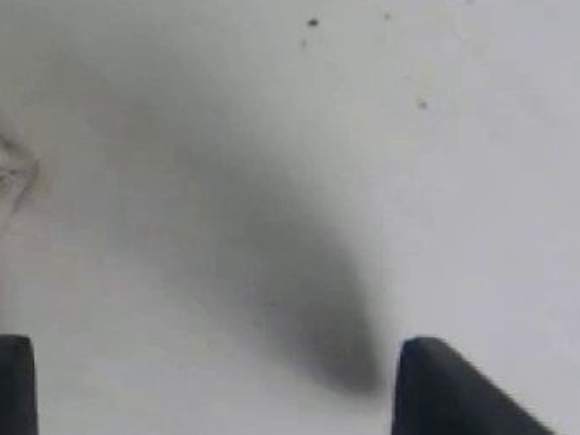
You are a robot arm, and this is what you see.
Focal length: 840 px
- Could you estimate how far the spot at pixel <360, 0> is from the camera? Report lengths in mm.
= 130
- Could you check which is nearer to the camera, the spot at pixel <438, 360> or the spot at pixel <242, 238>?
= spot at pixel <438, 360>
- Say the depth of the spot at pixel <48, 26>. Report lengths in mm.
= 130
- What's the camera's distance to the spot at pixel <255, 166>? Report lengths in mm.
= 135
